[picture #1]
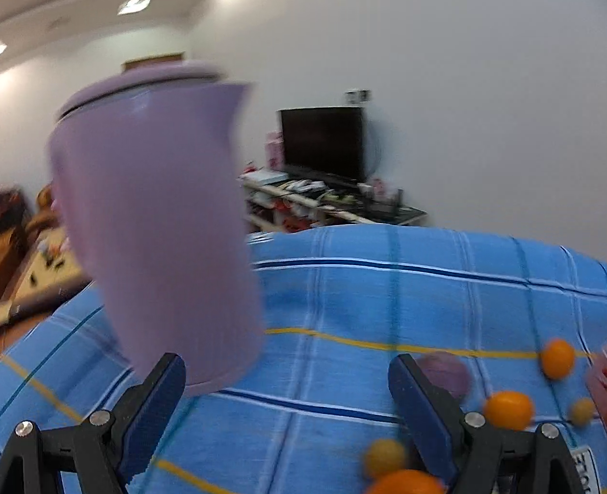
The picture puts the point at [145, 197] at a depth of 14.1 centimetres.
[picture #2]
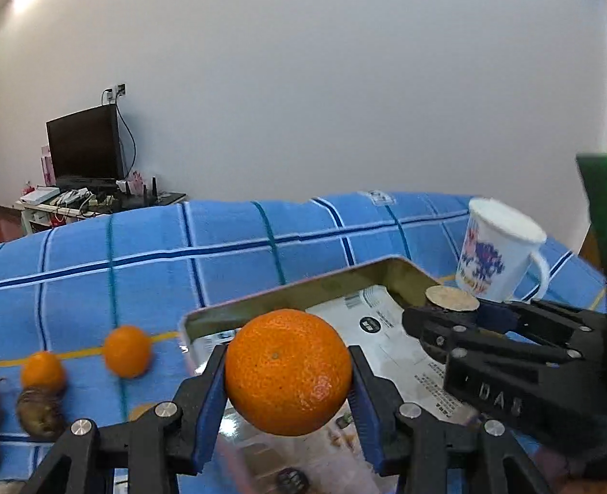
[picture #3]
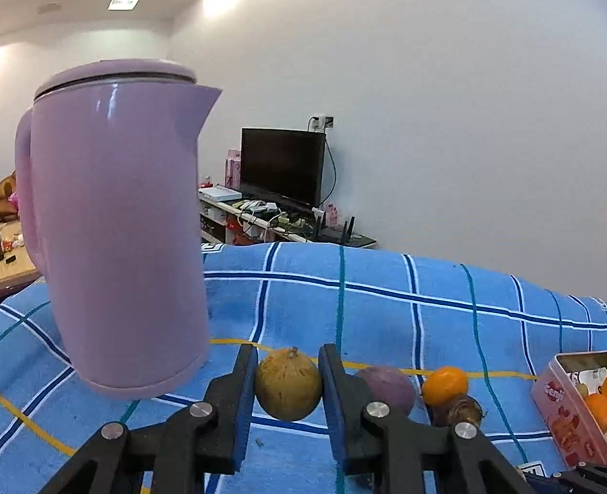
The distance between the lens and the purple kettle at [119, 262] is 14.8 centimetres.
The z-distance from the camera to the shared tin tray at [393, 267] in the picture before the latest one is 26.8 centimetres.
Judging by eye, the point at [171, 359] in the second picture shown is 19.2 centimetres from the camera.
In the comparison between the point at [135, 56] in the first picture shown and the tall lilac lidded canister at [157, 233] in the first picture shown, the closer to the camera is the tall lilac lidded canister at [157, 233] in the first picture shown.
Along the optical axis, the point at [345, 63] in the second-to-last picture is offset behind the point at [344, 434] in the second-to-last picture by 85.2 centimetres.
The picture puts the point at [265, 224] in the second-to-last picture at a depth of 29.0 centimetres.
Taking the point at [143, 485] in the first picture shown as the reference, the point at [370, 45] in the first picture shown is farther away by 129.1 centimetres.
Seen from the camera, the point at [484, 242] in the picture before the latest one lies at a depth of 26.1 centimetres.
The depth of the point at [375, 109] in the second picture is 106.4 centimetres.
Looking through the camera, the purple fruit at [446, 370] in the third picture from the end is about 15.7 centimetres away.
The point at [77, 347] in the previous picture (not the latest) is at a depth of 17.9 centimetres.
